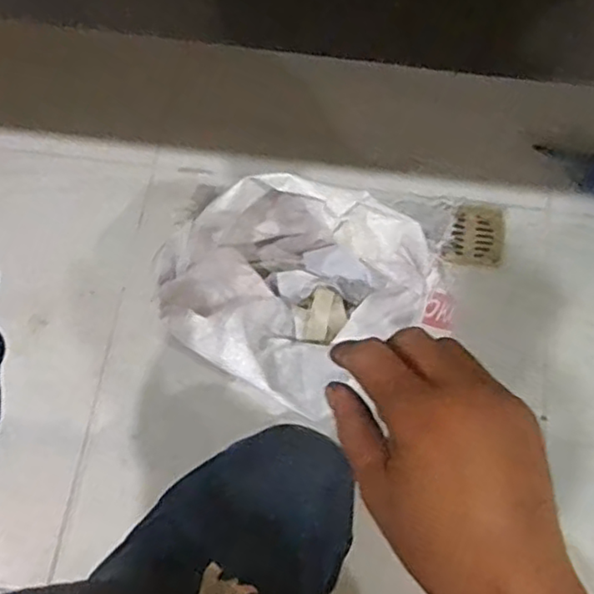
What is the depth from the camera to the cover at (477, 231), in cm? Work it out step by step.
Edges: (473, 202), (473, 265)
True size across the line of sight: about 9.3 cm
Size in pixels = 265 - 202 = 63 px
Focal length: about 650 px
Depth = focal length * true size / size in pixels = 650 * 9.3 / 63 = 96.0 cm
